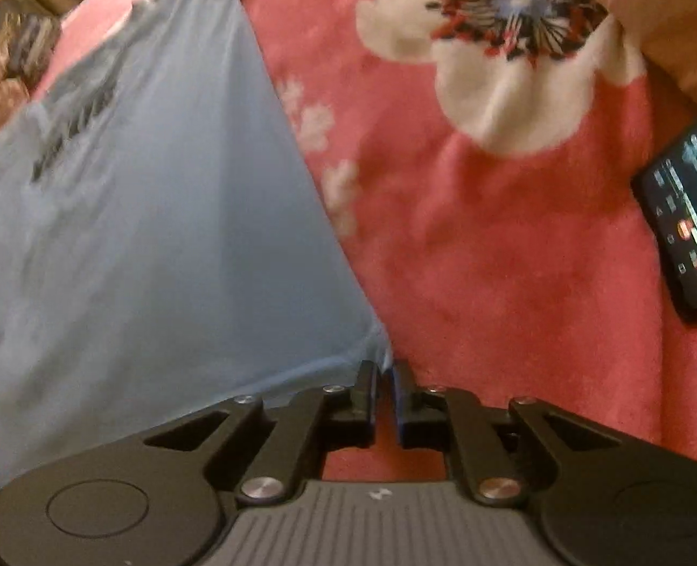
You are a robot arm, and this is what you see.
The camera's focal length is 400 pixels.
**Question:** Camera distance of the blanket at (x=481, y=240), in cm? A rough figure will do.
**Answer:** 16 centimetres

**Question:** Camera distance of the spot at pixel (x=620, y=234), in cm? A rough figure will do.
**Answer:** 14 centimetres

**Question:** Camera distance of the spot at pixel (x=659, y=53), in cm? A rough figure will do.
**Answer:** 13 centimetres

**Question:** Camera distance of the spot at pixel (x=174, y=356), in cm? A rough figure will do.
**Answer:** 21 centimetres

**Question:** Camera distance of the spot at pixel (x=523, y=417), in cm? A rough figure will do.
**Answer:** 8 centimetres

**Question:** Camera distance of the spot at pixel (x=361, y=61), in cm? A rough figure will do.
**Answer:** 22 centimetres

